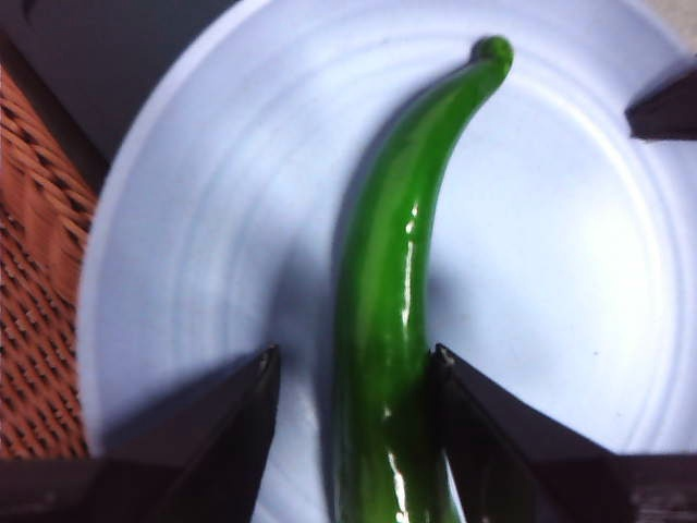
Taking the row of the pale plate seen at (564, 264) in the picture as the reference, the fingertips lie below it.
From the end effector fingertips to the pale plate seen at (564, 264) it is 9.3 centimetres.
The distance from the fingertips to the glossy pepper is 3.0 centimetres.
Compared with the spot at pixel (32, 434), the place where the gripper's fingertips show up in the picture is higher.
